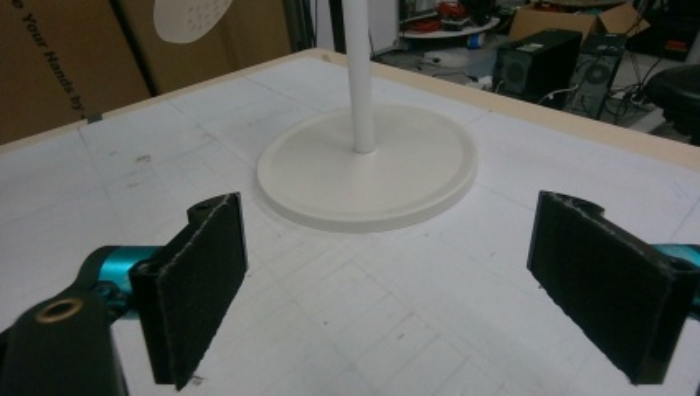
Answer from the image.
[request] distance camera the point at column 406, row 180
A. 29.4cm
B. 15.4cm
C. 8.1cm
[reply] A
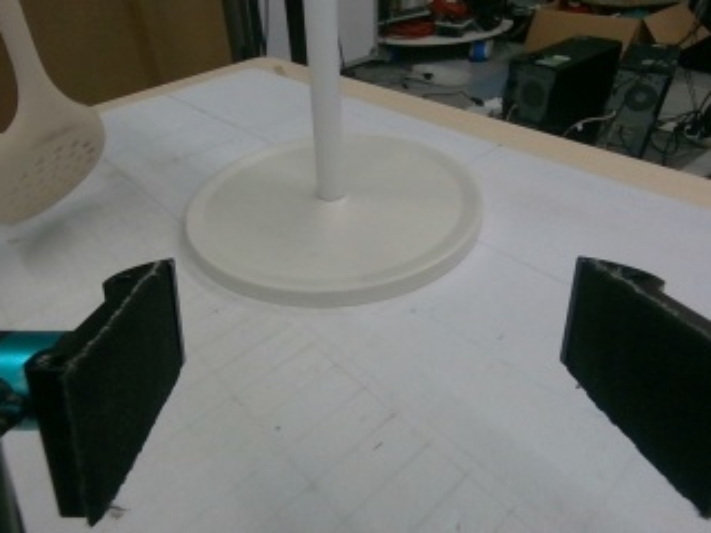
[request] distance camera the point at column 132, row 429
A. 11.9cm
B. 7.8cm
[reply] B
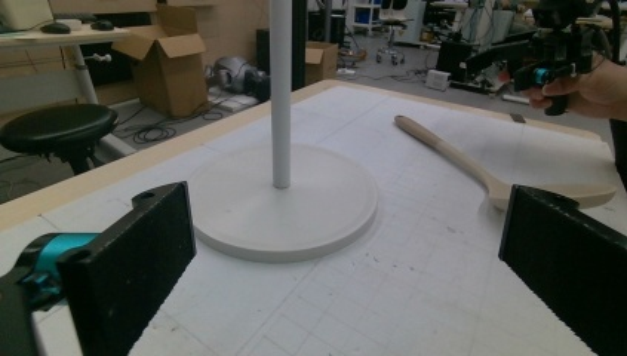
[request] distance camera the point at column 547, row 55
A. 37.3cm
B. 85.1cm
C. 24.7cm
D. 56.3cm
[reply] A
